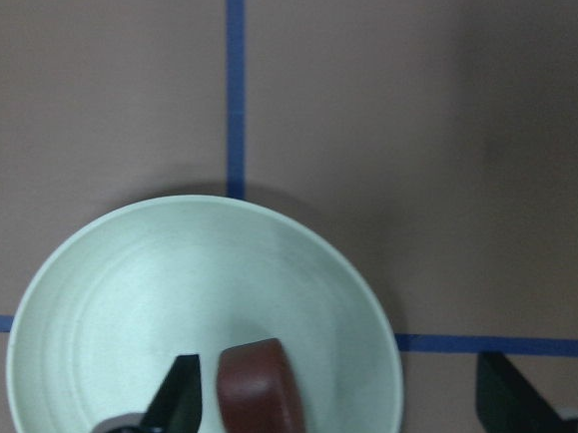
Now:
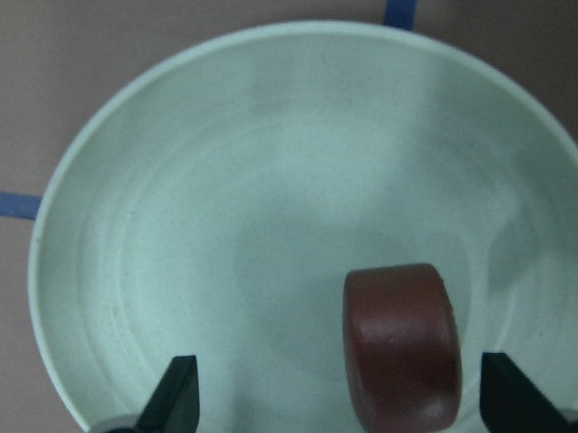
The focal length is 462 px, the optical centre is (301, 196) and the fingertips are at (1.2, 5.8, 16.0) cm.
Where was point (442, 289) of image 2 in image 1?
[282, 355]
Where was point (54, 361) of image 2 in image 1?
out of view
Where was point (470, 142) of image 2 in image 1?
[292, 253]
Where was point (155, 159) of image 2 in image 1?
[89, 284]
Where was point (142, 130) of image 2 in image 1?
[78, 266]
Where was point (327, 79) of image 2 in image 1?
[195, 224]
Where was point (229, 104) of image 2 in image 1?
[133, 244]
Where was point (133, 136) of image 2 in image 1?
[72, 271]
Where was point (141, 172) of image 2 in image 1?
[81, 293]
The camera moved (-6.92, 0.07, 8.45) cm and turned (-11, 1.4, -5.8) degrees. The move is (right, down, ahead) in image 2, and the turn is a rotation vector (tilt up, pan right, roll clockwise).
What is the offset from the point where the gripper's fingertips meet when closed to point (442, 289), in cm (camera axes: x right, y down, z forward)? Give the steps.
In image 1: (282, 355)
Lens distortion: small
Corrected for the turn = (282, 355) rotated by (11, -1.4, 5.8) degrees = (261, 258)
Disparity in x = 261 - 442 = -181 px
Pixels from centre = 261 - 301 = -40 px
Depth = (focal length * move right - pixels from centre * move ahead) / disparity = (462 * (-6.92) - (-40) * 8.45) / (-181) = (-3197.04 - (-338)) / (-181) = -2859.04 / (-181) = 15.8 cm
Right of the camera = (x - centre x) * depth / focal length = (442 - 301) * 15.8 / 462 = 4.8 cm
Down from the camera = (y - centre y) * depth / focal length = (289 - 196) * 15.8 / 462 = 3.2 cm
Offset = (right, down, depth) - fingertips = (4.8, 3.2, 15.8) - (1.2, 5.8, 16.0) = (3.6, -2.6, -0.2) cm
Between the fingers? no
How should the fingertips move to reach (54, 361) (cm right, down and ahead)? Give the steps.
In image 1: out of view, so can't triangulate
Depth by eye ~ 16.6 cm
Right of the camera = (x - centre x) * depth / focal length = (54 - 301) * 16.6 / 462 = -8.9 cm
Down from the camera = (y - centre y) * depth / focal length = (361 - 196) * 16.6 / 462 = 5.9 cm
Offset = (right, down, depth) - fingertips = (-8.9, 5.9, 16.6) - (1.2, 5.8, 16.0) = (-10.1, 0.1, 0.6) cm
Between the fingers? no
